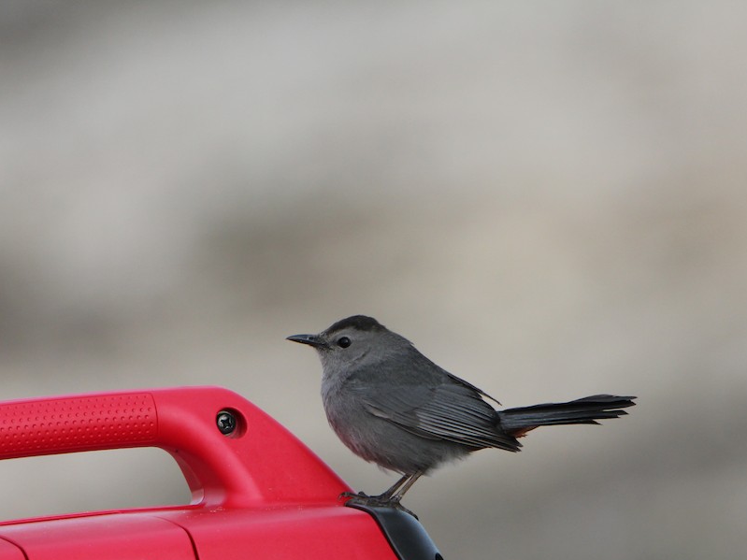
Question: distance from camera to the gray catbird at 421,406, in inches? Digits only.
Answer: 46.7

